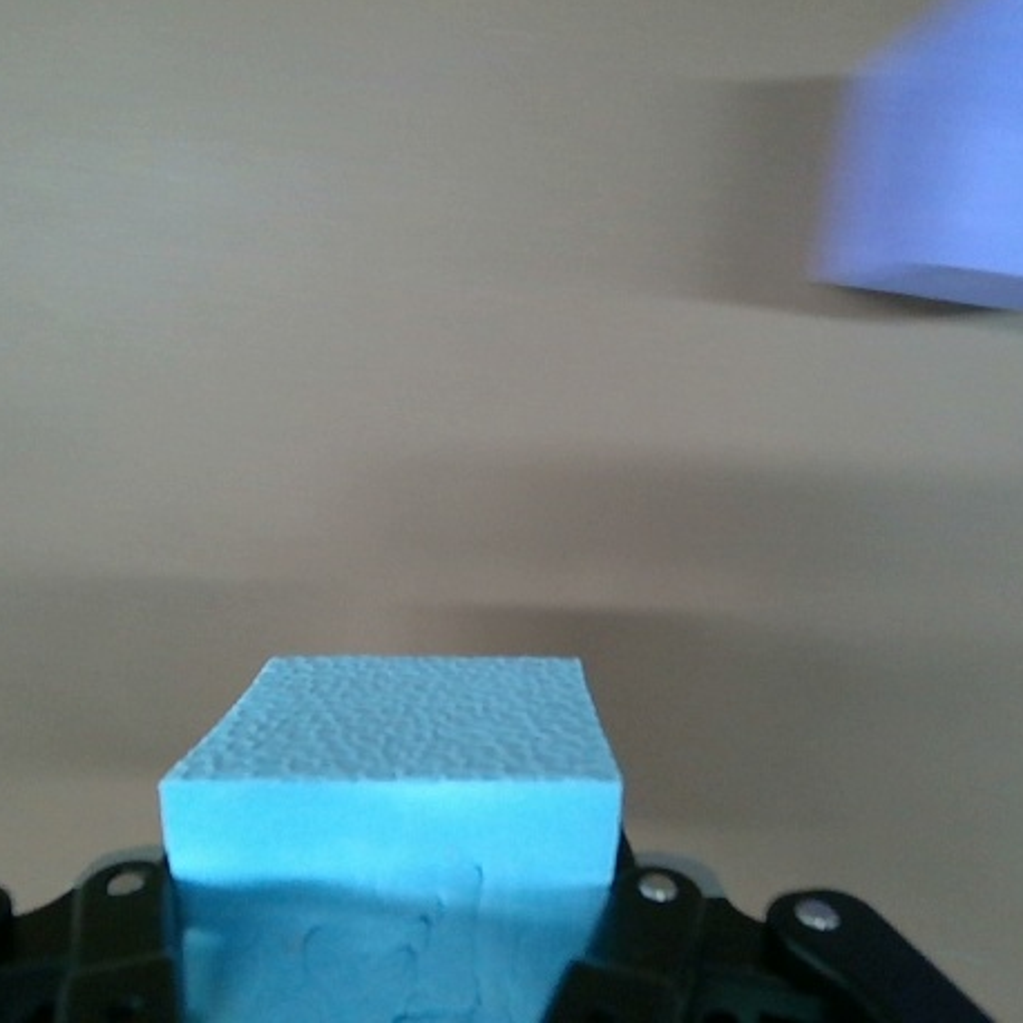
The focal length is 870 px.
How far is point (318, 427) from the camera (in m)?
0.26
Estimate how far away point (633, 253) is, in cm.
24.9
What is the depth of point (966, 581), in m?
0.26
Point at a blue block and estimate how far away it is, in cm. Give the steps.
Pixel: (392, 832)
Edge pixels: (166, 839), (617, 839)
Apparent size = 617 - 166 = 451 px
Physical size ≈ 5.9 cm
Distance from the camera = focal length · physical size / apparent size = 870 · 5.9 / 451 = 11.4 cm
